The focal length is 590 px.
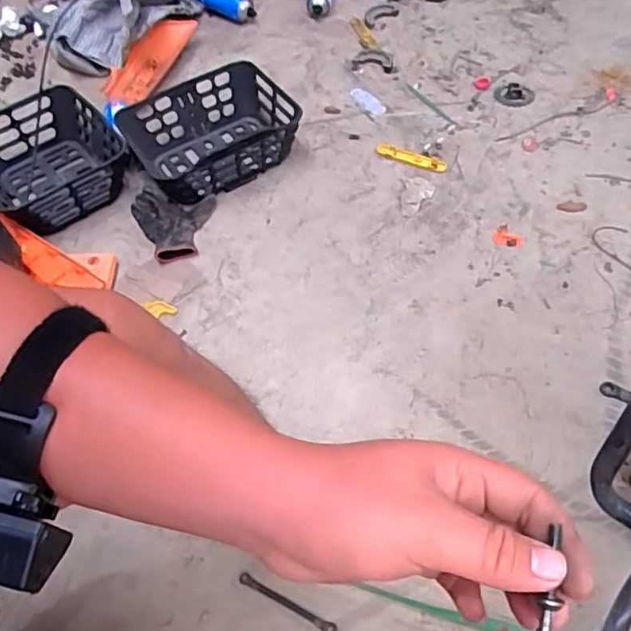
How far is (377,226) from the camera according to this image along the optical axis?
109.4 cm

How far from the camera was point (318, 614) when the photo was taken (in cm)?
73.2

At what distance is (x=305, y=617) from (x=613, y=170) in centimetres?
96.1

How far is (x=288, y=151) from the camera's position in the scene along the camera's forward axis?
1.172m

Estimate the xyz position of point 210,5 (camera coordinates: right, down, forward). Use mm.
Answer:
(-255, -759, 1456)

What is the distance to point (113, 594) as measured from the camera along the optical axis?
2.552ft

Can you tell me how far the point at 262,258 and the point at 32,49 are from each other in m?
0.905

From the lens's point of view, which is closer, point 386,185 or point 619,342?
point 619,342

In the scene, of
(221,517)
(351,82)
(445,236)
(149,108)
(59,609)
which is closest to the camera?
(221,517)

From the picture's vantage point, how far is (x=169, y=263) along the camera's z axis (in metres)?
1.067

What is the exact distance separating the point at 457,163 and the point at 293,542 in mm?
1033

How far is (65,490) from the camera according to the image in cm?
28.2

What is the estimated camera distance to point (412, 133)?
1.207 m

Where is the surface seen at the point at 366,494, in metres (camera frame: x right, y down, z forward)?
(0.021, 0.072, 0.239)

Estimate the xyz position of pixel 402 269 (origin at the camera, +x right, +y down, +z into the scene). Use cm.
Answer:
(15.3, -8.1, 101.9)

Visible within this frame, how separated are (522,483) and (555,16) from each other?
151.2 cm

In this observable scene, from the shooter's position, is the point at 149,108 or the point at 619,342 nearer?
the point at 619,342

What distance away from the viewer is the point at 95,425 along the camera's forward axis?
27.4 centimetres

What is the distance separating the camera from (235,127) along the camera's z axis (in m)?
1.248

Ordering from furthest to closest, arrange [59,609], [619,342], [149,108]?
[149,108] → [619,342] → [59,609]

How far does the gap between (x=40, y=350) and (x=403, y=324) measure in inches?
28.88

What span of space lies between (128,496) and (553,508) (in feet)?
0.624
